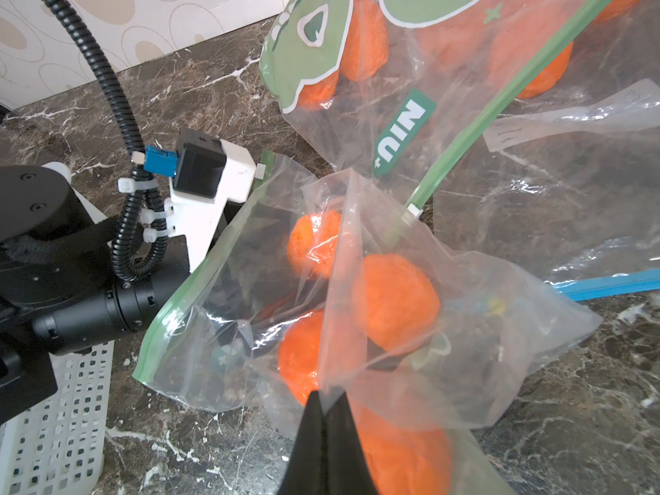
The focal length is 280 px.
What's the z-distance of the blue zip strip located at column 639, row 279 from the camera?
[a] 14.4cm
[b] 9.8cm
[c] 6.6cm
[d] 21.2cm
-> [d]
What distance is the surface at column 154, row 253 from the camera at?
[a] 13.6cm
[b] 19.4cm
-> [b]
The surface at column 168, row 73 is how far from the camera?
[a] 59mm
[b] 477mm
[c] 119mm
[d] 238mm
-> [b]
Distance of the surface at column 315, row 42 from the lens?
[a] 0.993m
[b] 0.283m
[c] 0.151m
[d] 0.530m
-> [b]
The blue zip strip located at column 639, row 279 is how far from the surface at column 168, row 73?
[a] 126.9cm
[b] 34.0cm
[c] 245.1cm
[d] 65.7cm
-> [d]
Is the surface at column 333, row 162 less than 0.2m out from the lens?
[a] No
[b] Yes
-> [a]
